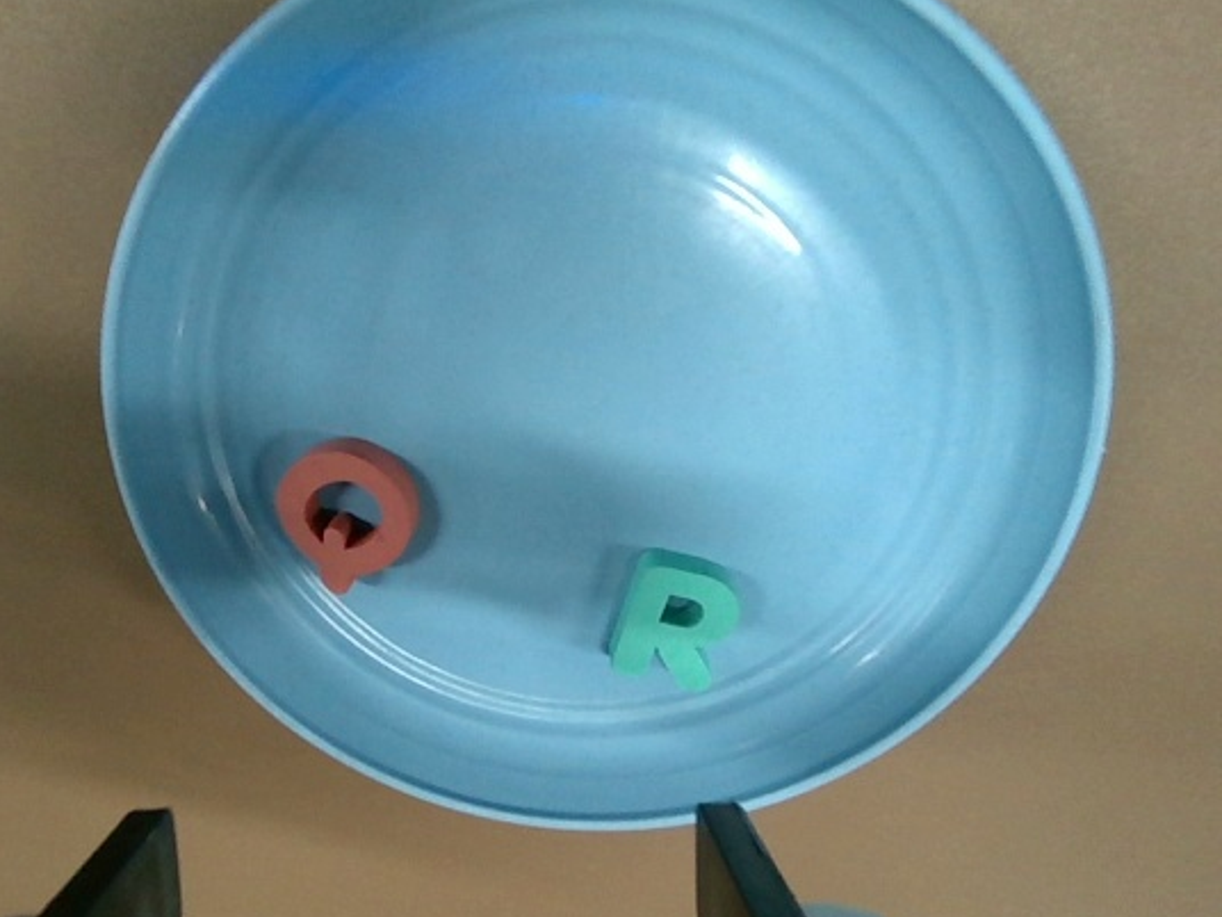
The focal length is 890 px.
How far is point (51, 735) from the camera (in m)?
0.261
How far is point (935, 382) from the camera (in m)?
0.181
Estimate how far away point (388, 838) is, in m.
0.265
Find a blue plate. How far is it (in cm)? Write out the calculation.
Location: (858, 288)
Endpoints: (103, 387), (1111, 387)
Size in pixels = 1111 − 103 = 1008 px
True size ≈ 19.2 cm
Distance from the camera = focal length × true size / size in pixels = 890 × 19.2 / 1008 = 17.0 cm
